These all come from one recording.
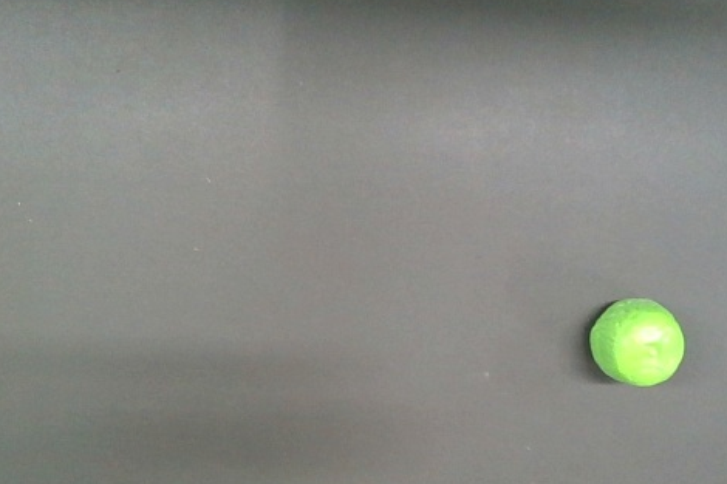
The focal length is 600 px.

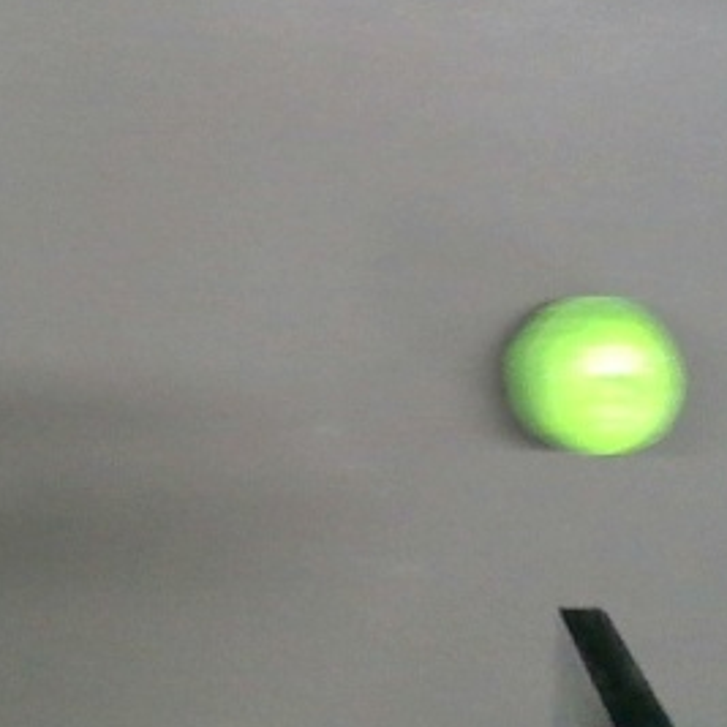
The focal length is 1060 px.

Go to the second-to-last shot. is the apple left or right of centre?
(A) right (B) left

A

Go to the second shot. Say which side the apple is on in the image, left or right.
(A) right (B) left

A

